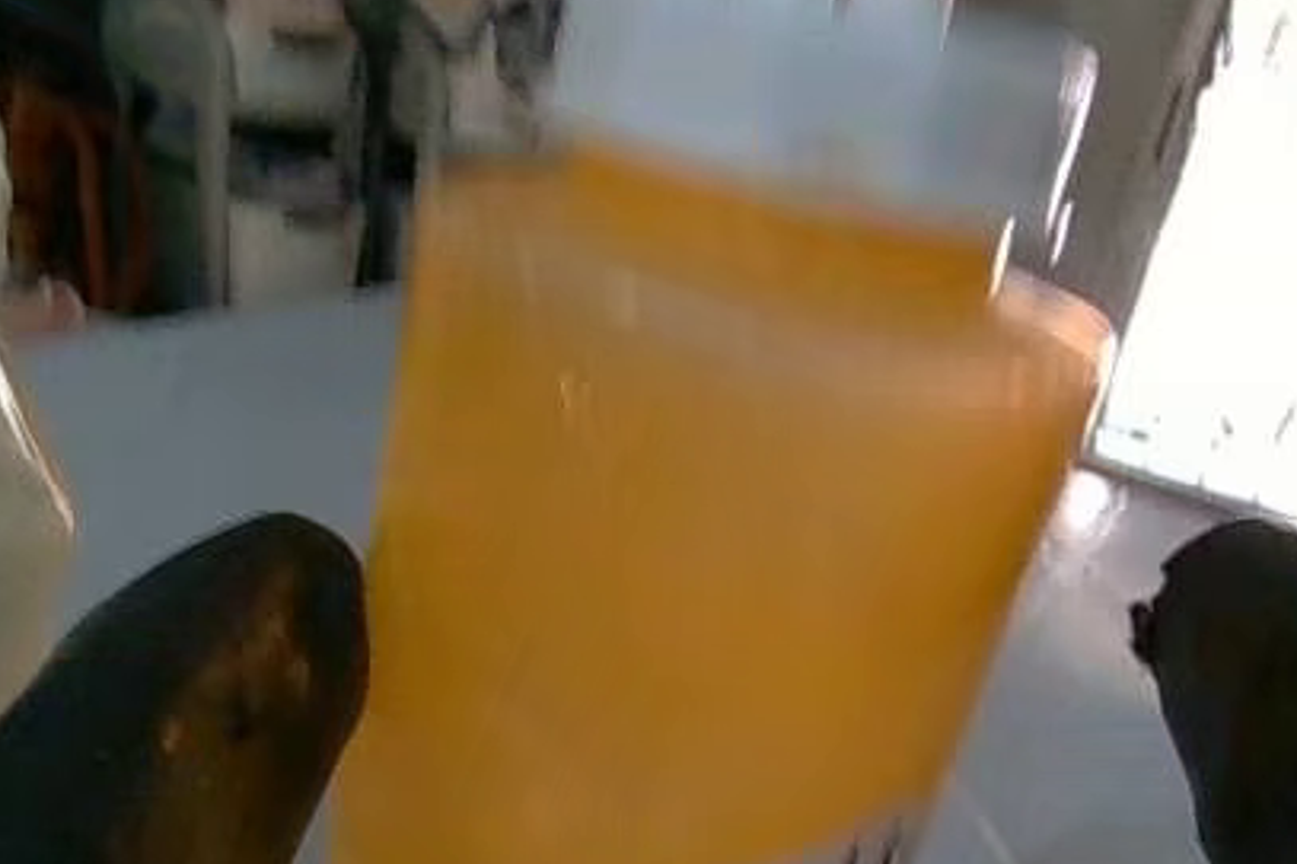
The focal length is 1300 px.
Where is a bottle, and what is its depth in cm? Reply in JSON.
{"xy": [737, 425], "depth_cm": 8.2}
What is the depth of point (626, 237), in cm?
8.3
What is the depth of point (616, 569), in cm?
8.8
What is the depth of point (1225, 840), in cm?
8.8
